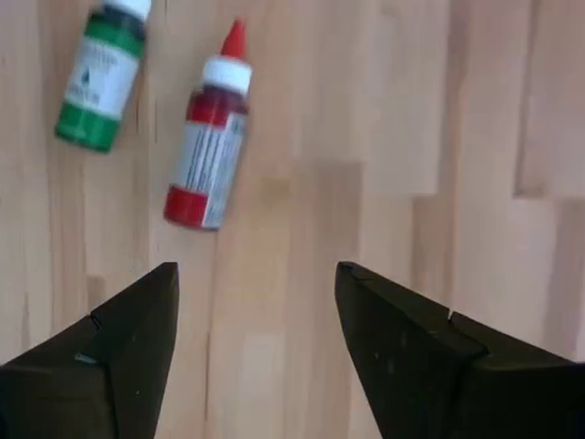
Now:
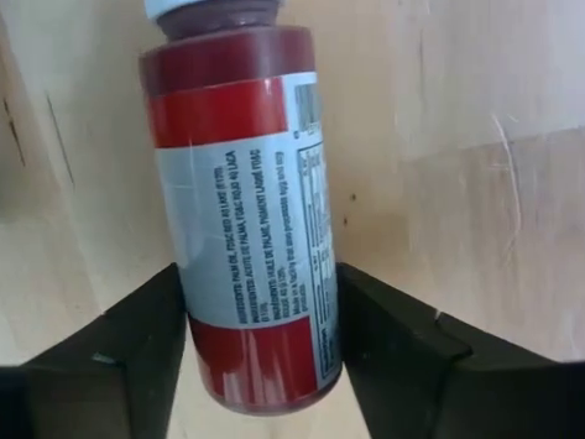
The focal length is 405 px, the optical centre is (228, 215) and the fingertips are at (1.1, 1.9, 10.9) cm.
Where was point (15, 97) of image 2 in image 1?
[143, 100]
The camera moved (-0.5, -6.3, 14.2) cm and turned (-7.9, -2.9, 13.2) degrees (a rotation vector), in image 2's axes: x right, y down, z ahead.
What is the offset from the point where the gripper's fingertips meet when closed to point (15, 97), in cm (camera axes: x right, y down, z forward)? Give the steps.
Match in image 1: (143, 100)
Lens distortion: small
Without the rotation = (143, 100) rotated by (7.9, 2.9, -13.2) degrees = (129, 60)
Shift in x = 129 − 15 = 114 px
Pixels from centre = 129 − 228 = -99 px
Depth = (focal length × move right − pixels from centre × move ahead) / shift = (405 × (-0.5) − (-99) × 14.2) / 114 = (-202.5 − (-1405.8)) / 114 = 1203.3 / 114 = 10.6 cm
Right of the camera = (x − centre x) × depth / focal length = (15 − 228) × 10.6 / 405 = -5.6 cm
Down from the camera = (y − centre y) × depth / focal length = (97 − 215) × 10.6 / 405 = -3.1 cm
Offset = (right, down, depth) − fingertips = (-5.6, -3.1, 10.6) − (1.1, 1.9, 10.9) = (-6.7, -5.0, -0.3) cm
Would the fingertips close on that exact spot? no
